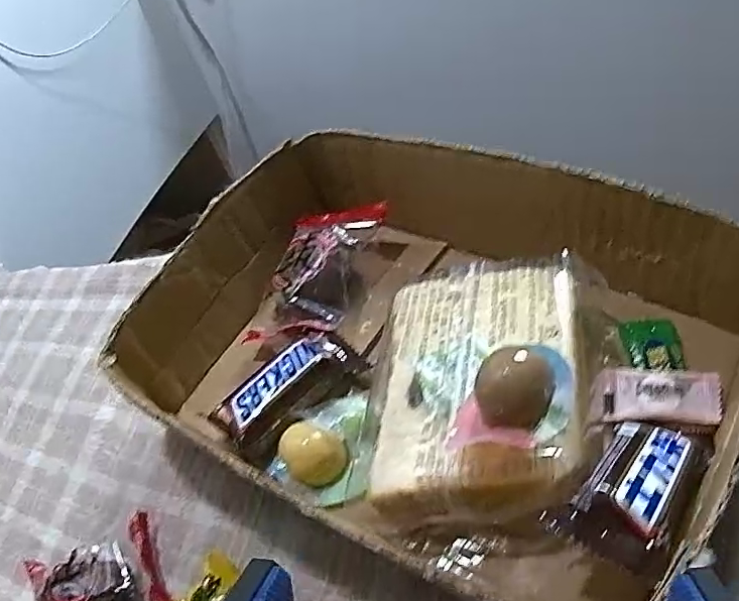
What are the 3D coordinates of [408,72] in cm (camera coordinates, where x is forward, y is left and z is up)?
(70.7, -3.8, 27.3)

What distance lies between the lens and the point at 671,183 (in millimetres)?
689

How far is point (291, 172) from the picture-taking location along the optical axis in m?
0.338

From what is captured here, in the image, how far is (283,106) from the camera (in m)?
0.803

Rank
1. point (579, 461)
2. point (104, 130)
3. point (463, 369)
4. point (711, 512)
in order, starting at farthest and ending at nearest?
point (104, 130) → point (463, 369) → point (579, 461) → point (711, 512)

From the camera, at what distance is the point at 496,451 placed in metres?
0.193

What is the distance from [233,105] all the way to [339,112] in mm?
158

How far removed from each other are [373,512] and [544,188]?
0.156m

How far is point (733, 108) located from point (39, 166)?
738 millimetres

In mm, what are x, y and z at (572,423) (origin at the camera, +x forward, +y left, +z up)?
(194, -66, -40)

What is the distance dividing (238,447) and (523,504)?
0.409 feet

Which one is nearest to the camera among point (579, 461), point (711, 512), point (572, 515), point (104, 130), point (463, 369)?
point (711, 512)

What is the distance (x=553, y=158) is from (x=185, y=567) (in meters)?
0.635

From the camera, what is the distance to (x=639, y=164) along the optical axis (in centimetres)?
69.0

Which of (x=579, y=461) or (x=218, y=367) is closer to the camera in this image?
(x=579, y=461)

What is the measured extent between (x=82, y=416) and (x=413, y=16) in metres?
0.535

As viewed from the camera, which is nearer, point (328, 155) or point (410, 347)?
point (410, 347)

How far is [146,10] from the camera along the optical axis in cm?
68.4

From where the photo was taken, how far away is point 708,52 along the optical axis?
550 mm

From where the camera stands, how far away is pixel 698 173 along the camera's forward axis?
66.5 centimetres

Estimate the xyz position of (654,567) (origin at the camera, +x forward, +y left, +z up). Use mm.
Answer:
(152, -81, -75)

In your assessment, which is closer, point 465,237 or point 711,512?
point 711,512

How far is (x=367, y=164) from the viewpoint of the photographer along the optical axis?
0.324 meters
